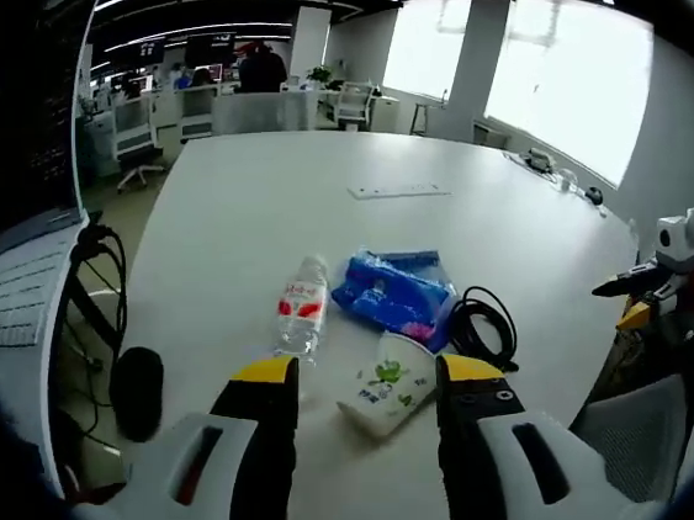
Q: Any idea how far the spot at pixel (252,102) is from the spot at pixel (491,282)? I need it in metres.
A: 1.052m
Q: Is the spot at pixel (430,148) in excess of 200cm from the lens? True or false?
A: false
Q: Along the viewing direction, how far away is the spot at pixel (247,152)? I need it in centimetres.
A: 70.7cm
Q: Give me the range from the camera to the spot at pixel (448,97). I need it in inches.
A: 108.0in
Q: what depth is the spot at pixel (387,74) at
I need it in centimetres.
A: 374.9cm
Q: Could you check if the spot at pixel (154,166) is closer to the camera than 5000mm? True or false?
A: true
